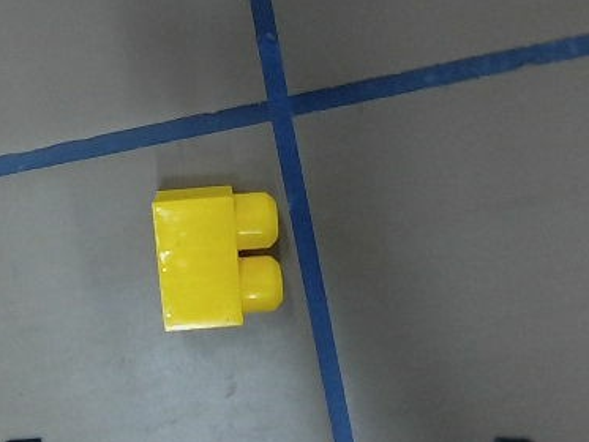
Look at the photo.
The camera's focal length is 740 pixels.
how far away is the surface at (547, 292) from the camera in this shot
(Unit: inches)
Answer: ~15.6 in
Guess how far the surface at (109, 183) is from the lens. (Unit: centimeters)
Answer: ~36.3 cm
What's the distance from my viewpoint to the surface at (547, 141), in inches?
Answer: ~14.7 in
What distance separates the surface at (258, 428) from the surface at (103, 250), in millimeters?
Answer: ~129 mm
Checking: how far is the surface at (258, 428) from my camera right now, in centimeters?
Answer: ~40.7 cm
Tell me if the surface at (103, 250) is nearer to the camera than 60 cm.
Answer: yep
